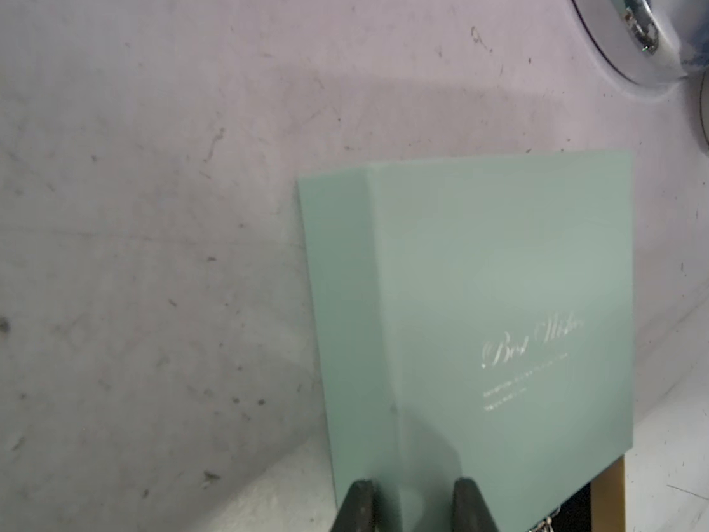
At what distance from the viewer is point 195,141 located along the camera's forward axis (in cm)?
9.3

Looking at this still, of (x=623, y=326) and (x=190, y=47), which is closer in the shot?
(x=190, y=47)

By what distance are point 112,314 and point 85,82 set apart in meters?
0.041

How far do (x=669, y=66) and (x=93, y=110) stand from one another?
20.7 centimetres

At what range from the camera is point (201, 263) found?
0.096m

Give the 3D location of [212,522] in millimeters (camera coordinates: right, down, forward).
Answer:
(-32, 55, 102)

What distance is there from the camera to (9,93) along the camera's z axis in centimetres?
7.7

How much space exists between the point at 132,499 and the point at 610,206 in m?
0.134

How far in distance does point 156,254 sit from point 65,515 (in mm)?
49

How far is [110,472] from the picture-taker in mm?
91

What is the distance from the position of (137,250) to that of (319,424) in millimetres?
59

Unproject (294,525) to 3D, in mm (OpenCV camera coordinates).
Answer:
(-15, 62, 113)

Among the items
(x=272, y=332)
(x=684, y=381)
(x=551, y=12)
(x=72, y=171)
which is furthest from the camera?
(x=684, y=381)

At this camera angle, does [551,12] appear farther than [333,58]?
Yes

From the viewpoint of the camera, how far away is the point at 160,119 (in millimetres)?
89

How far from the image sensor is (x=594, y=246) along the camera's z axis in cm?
11.2

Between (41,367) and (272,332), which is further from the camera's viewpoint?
(272,332)

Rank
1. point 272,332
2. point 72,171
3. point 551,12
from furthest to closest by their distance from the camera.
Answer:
point 551,12 > point 272,332 > point 72,171

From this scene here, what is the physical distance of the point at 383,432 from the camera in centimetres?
8.6

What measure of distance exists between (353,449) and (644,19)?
6.87 inches

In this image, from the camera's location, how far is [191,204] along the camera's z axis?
0.094 meters

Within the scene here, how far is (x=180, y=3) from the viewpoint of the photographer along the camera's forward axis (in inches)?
3.50

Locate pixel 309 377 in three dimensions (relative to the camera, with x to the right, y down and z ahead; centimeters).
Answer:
(-1.1, 2.6, 11.1)
